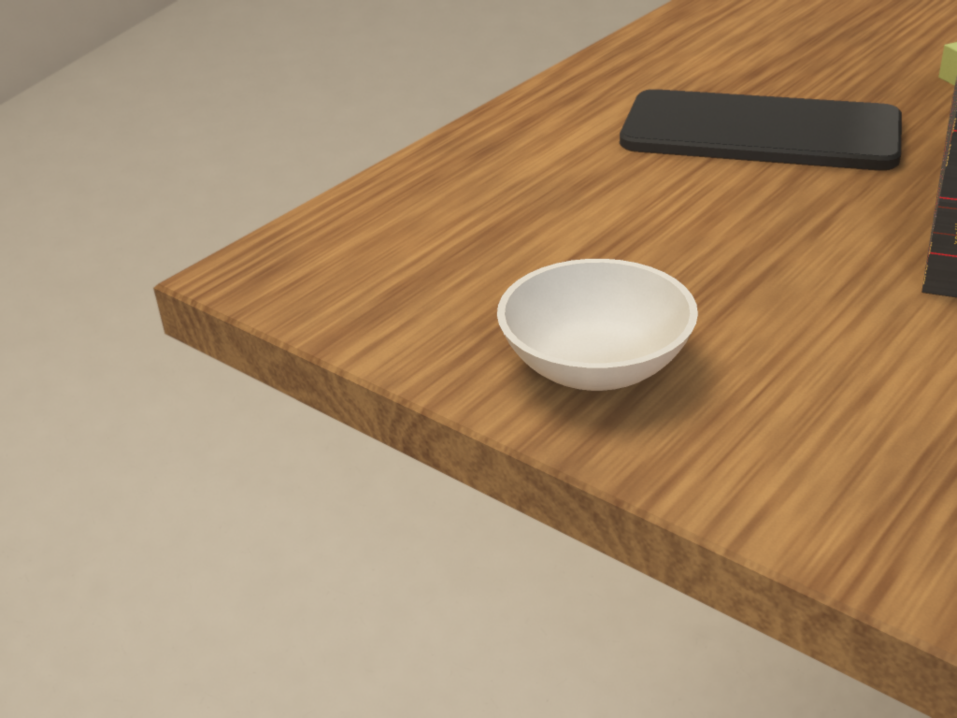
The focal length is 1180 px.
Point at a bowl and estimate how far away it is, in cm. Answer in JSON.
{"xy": [597, 322], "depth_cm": 49.3}
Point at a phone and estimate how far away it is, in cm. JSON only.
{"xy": [764, 129], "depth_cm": 62.9}
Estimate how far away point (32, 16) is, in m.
2.765
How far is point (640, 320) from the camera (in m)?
0.487
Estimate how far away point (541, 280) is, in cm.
48.9
